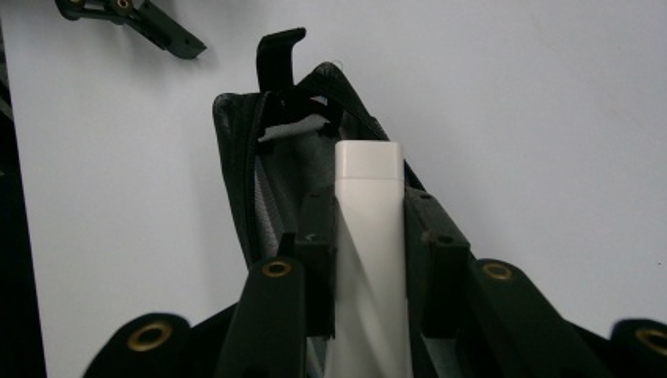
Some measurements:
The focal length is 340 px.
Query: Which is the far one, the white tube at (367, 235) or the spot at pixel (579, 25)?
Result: The spot at pixel (579, 25)
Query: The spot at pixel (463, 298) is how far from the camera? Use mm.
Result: 76mm
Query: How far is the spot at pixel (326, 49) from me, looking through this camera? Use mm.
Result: 235mm
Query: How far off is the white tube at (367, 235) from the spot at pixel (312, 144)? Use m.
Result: 0.124m
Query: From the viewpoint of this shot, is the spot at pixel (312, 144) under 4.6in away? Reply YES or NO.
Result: NO
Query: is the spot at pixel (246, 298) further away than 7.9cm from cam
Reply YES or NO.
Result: NO
